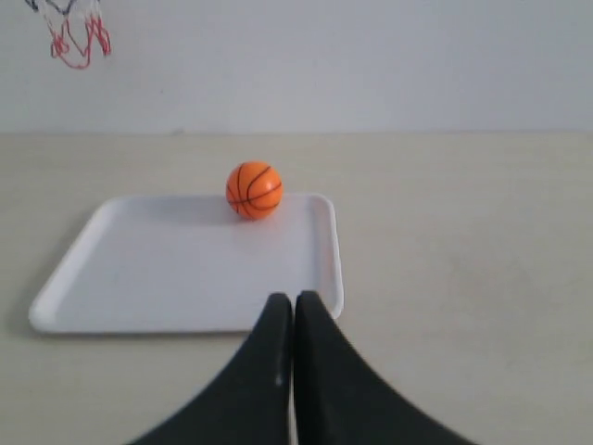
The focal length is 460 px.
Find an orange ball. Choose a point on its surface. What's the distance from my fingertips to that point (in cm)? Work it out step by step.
Where the fingertips would meet: at (293, 325), depth ≈ 12.0 cm
Orange ball: at (255, 189), depth ≈ 45.5 cm
Ahead = object depth - fingertip depth = 45.5 - 12.0 = 33.5 cm
Right of the fingertips ≈ -3.9 cm
Down from the fingertips ≈ -4.6 cm
Straight-line distance = sqrt(ahead^2 + right^2 + down^2) = sqrt(33.5^2 + (-3.9)^2 + (-4.6)^2) = 34.0 cm
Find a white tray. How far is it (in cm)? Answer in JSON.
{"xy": [166, 268], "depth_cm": 43.1}
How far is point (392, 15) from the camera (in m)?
0.589
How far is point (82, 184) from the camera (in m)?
0.579
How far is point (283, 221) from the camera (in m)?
0.489
